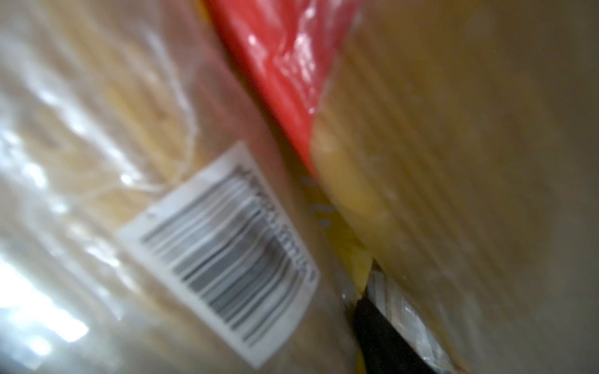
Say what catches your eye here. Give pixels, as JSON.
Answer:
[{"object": "red-ended bag", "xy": [292, 64]}, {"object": "barcode label", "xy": [228, 259]}]

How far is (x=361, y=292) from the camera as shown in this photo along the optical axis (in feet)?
0.308

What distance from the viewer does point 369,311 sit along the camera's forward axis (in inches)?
3.12

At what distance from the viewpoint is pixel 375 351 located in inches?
2.54

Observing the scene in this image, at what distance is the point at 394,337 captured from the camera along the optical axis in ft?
0.217

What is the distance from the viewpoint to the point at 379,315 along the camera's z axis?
0.076m
